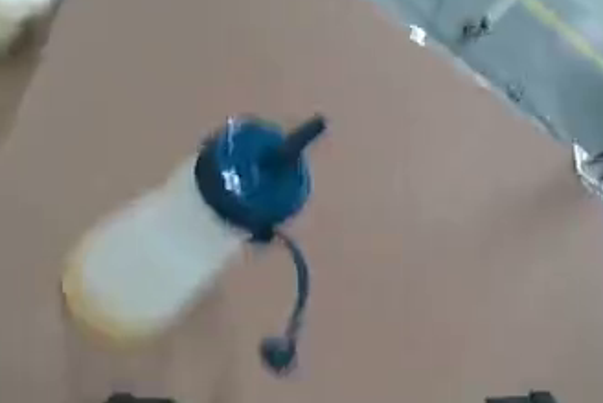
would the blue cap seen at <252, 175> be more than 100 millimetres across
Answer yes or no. no
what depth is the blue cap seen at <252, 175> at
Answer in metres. 0.319 metres
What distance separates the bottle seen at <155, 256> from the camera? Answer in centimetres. 35.8 centimetres
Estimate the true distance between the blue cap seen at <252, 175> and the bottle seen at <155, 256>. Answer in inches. 3.1 inches
